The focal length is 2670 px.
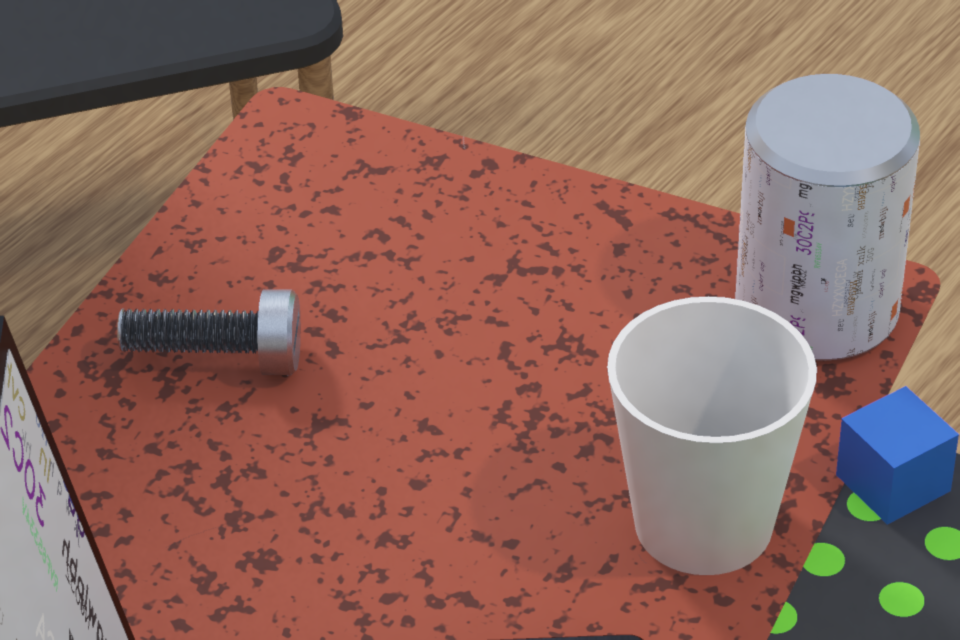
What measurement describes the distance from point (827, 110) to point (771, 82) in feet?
5.594

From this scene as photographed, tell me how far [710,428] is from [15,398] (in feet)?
1.056

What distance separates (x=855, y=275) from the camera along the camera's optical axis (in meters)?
1.148

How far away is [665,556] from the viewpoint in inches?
43.16

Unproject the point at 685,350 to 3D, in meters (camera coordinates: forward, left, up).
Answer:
(1.096, -0.084, -0.013)

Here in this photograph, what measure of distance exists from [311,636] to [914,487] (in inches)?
10.14

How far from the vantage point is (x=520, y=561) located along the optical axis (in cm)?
110.5

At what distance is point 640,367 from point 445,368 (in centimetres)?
13.0

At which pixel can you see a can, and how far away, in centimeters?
(828,209), 112.0 centimeters

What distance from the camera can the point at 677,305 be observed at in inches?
42.59

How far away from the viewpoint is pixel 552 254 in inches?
48.91

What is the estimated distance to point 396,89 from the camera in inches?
111.66

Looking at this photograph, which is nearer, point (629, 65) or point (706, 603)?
point (706, 603)

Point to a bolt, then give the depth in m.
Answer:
(222, 331), 1.173 m

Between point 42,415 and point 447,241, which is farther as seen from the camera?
point 447,241

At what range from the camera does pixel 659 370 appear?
1.096 m

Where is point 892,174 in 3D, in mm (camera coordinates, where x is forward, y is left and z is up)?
(1117, -173, 61)

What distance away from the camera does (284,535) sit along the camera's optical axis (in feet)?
3.668
